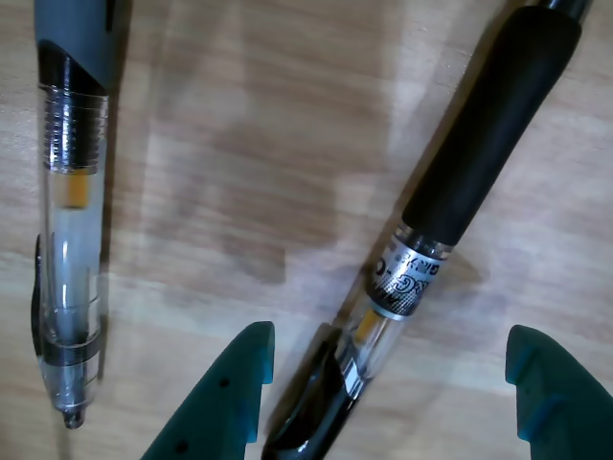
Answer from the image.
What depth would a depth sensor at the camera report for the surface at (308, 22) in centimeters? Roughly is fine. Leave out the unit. 10
